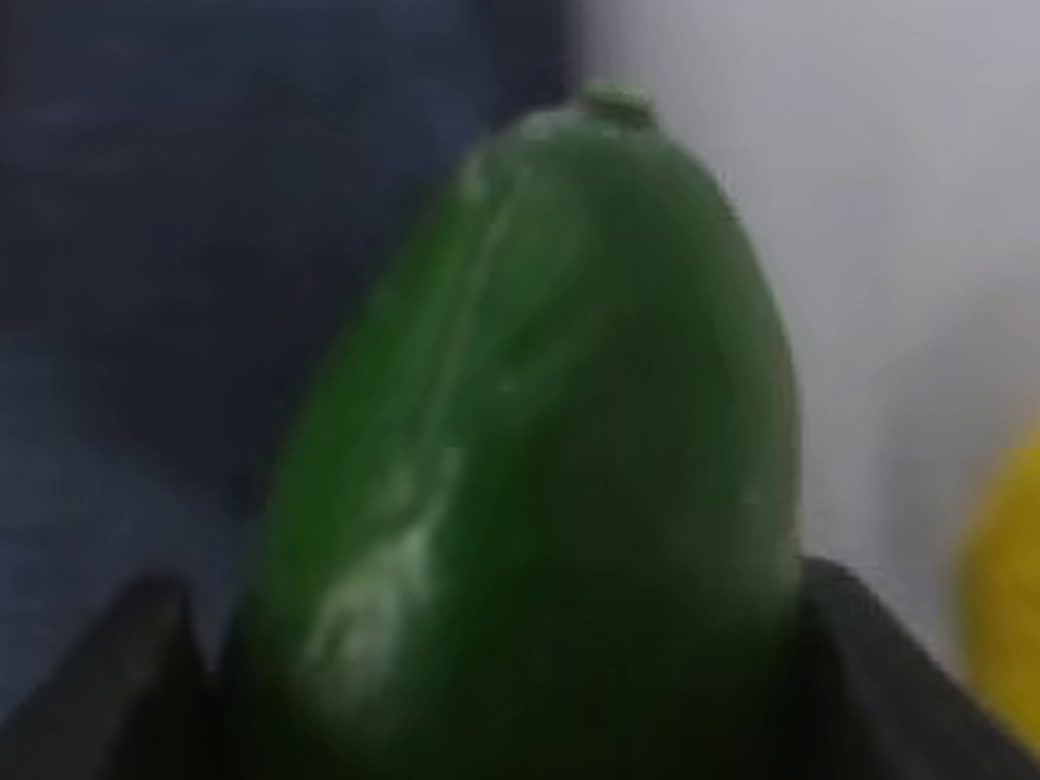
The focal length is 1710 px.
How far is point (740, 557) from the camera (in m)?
0.100
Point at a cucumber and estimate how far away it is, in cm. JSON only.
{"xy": [502, 697], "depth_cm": 9.4}
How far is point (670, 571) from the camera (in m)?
0.097
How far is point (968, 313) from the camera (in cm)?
26.3
